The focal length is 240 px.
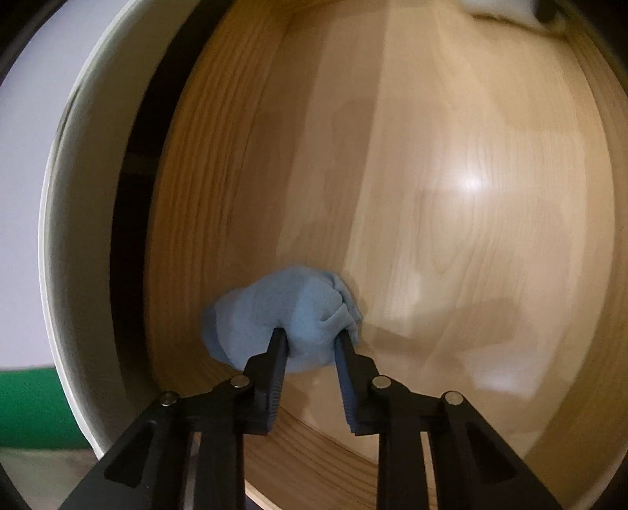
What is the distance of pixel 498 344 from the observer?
0.091 meters

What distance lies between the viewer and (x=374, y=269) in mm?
134

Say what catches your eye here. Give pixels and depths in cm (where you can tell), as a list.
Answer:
- wooden drawer floor (451, 196): 10.6 cm
- pale curved panel (67, 235)

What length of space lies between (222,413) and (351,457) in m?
0.117

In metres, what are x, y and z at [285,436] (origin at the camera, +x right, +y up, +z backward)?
(-0.017, -0.112, -0.134)

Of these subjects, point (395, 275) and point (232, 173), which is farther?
point (232, 173)

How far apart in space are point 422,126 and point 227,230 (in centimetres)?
16.5

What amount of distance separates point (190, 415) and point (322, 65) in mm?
240

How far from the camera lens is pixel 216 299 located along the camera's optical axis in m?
0.188

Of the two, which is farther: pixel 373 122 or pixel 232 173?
pixel 232 173

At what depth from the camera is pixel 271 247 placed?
18.0cm

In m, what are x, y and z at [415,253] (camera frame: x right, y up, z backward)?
(0.055, 0.009, -0.120)

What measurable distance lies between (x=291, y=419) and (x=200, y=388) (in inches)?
2.83

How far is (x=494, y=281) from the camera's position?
0.308ft

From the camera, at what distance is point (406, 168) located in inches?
4.72

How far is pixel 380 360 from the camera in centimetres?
13.1

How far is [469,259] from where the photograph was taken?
4.02 inches
